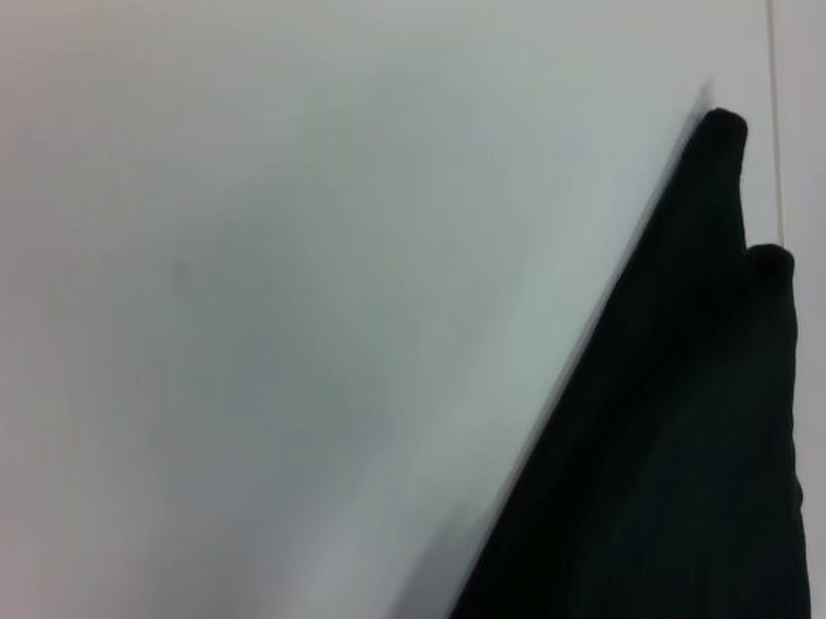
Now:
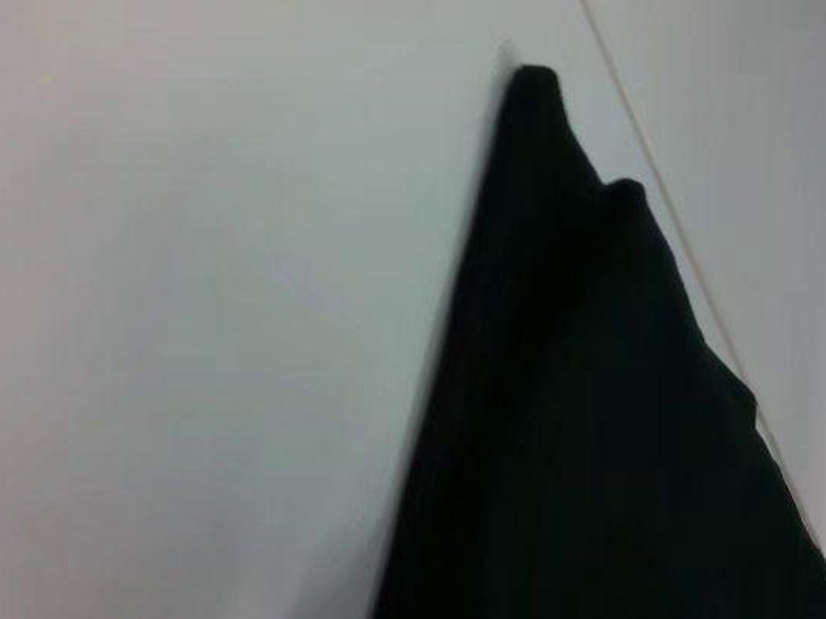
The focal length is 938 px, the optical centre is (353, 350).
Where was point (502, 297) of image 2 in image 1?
[643, 322]
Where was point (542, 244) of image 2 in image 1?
[687, 285]
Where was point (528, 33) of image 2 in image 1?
[725, 83]
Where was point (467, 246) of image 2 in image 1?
[624, 264]
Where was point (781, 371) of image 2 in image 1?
[818, 484]
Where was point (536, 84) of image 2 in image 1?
[726, 132]
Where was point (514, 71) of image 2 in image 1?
[708, 112]
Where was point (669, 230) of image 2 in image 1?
hidden
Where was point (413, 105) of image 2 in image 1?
[622, 114]
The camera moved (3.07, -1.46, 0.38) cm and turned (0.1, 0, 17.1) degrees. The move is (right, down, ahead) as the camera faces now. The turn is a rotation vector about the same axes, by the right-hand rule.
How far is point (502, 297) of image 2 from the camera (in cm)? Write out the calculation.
Same point in image 1: (643, 322)
Lens distortion: small
With the camera's turn undone = (643, 322) rotated by (-0.1, 0, -17.1) degrees = (622, 240)
Parallax in x = 622 - 502 = 120 px
Pixels from centre = 622 - 353 = 269 px
Depth = (focal length * move right - pixels from centre * move ahead) / parallax = (938 * 3.07 - 269 * 0.38) / 120 = (2879.66 - 102.22) / 120 = 2777.44 / 120 = 23.1 cm
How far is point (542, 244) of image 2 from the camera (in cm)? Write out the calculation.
Same point in image 1: (687, 285)
Lens distortion: small
With the camera's turn undone = (687, 285) rotated by (-0.1, 0, -17.1) degrees = (653, 191)
Parallax in x = 653 - 542 = 111 px
Pixels from centre = 653 - 353 = 300 px
Depth = (focal length * move right - pixels from centre * move ahead) / parallax = (938 * 3.07 - 300 * 0.38) / 111 = (2879.66 - 114) / 111 = 2765.66 / 111 = 24.9 cm
